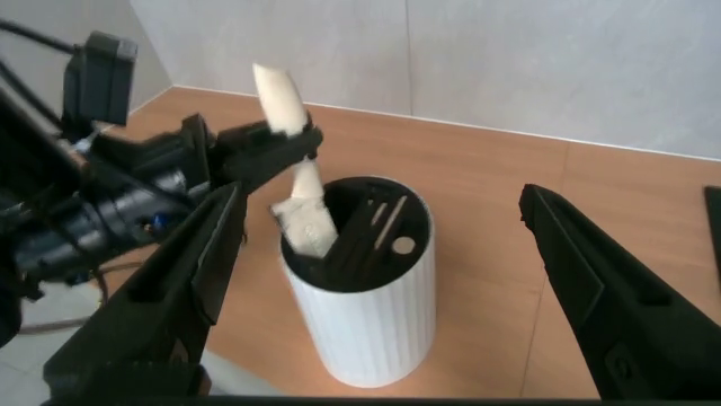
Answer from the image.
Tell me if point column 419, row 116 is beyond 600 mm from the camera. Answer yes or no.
Yes
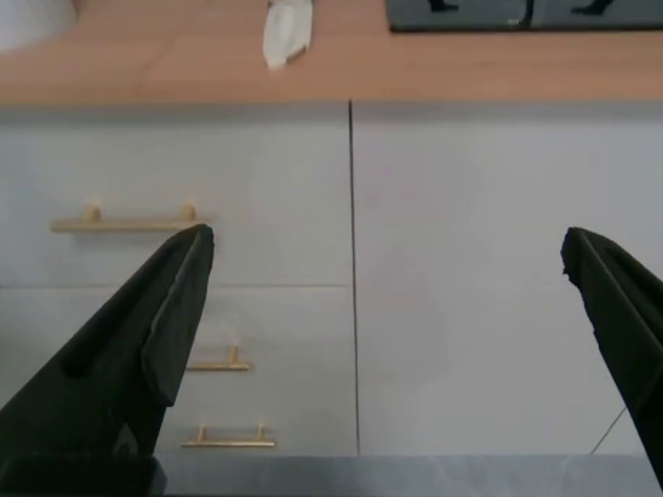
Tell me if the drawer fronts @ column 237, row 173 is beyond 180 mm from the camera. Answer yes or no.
Yes
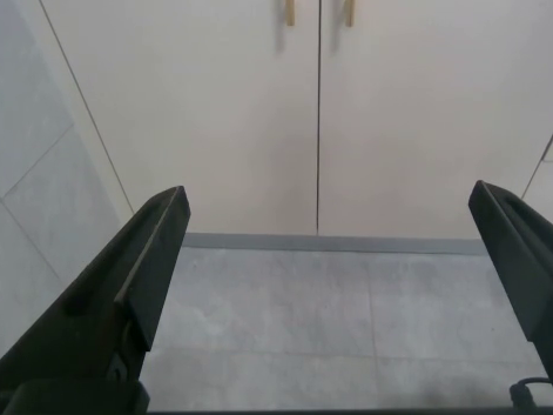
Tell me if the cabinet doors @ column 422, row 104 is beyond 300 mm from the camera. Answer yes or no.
Yes
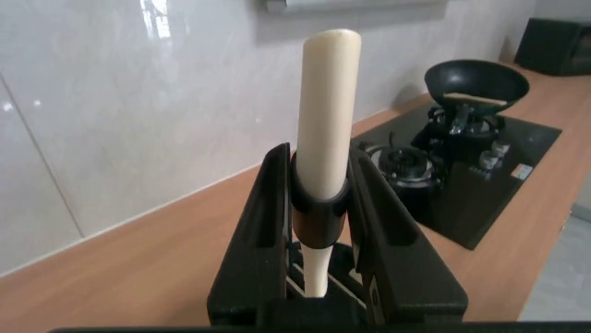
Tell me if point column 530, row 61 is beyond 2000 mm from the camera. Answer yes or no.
No
